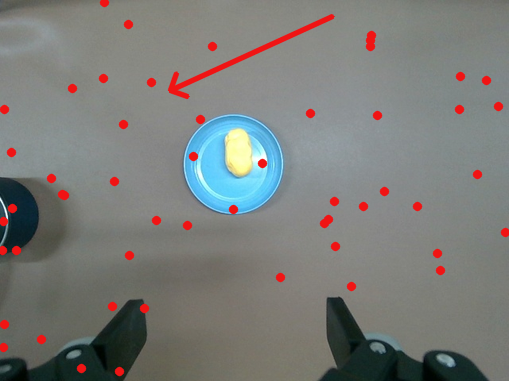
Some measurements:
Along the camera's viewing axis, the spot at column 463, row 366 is 3.6 inches out.
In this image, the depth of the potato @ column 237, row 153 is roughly 23.2 inches.
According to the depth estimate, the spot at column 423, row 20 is 24.4 inches from the camera.
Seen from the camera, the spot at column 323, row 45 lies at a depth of 24.5 inches.
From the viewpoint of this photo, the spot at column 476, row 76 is 24.5 inches away.
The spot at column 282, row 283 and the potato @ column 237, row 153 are 11.2 inches apart.
